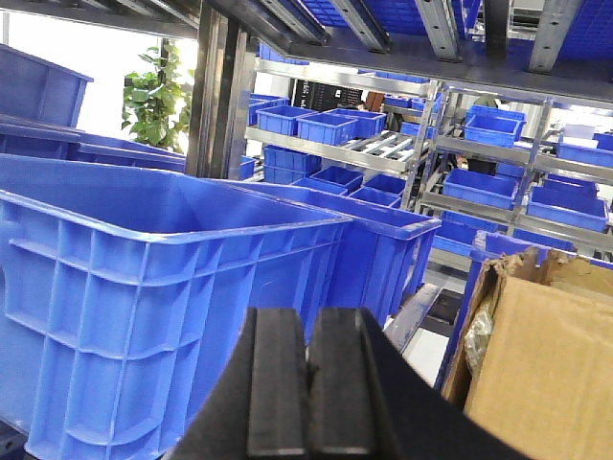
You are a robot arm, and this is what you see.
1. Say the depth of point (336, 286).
65.9 cm from the camera.
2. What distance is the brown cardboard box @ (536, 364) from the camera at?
About 29.5 cm.
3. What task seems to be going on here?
It isn't clear, but the gripper may be picking or sorting items among storage bins.
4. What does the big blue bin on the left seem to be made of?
It seems to be made of plastic.
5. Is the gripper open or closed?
It looks closed or nearly closed.
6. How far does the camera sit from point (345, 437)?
7.4 cm from the camera.
